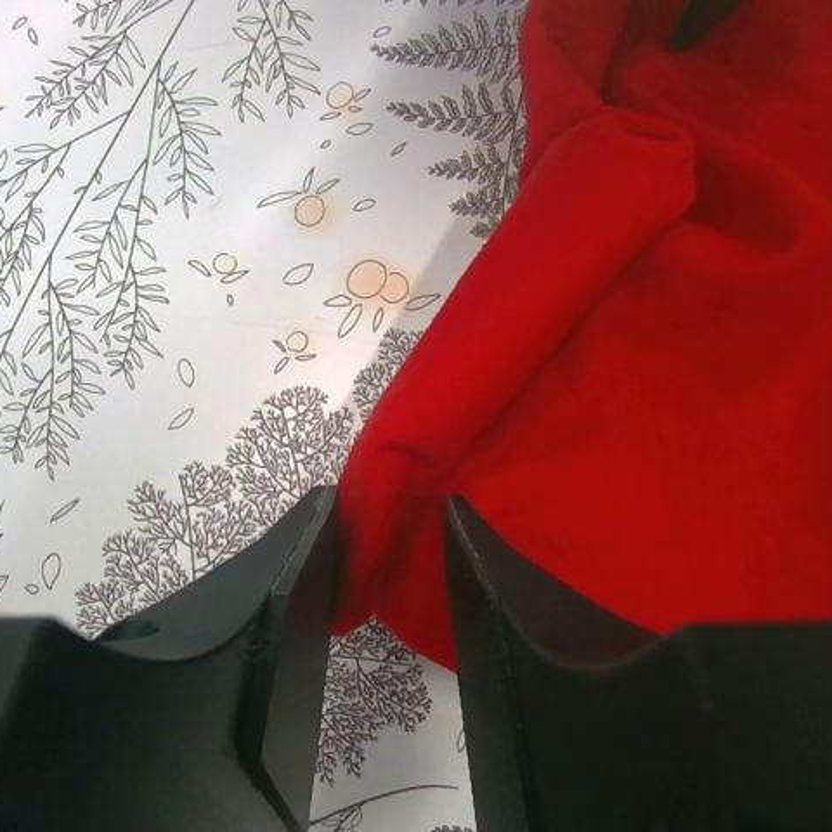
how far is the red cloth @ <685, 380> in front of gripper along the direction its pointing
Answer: Roughly 19 millimetres
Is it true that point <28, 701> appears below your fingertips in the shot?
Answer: Yes
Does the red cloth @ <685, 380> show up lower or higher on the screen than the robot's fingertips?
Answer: Higher
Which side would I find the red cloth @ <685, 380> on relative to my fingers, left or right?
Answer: Right
